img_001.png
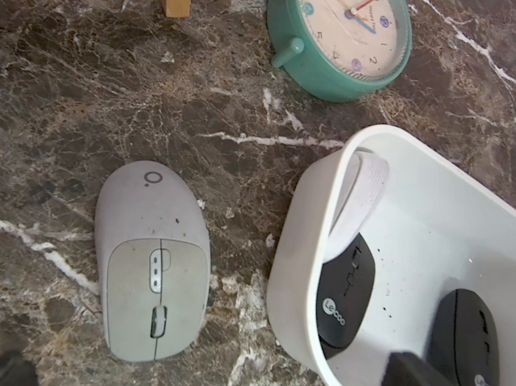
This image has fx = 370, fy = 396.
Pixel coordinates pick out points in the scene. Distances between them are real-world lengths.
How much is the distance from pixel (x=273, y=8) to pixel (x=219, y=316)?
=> 22.2 cm
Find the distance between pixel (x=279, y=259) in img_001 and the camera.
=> 25.7 cm
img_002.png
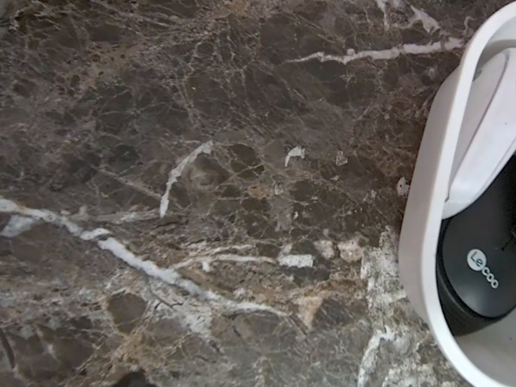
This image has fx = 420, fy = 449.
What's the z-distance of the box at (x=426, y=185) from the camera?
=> 16.9 cm
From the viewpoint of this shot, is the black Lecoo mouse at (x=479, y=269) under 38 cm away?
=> yes
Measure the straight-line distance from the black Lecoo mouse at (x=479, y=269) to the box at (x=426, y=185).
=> 5.2 cm
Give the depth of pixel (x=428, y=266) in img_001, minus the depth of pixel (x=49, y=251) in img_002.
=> 13.3 cm
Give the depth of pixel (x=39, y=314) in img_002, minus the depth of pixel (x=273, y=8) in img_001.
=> -7.2 cm
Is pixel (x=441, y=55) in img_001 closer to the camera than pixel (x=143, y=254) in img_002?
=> no
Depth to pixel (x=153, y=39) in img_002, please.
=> 22.5 cm
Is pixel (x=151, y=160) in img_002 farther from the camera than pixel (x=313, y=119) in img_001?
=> no
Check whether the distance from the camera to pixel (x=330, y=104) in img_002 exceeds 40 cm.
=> no
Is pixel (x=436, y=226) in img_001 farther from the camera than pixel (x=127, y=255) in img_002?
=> yes
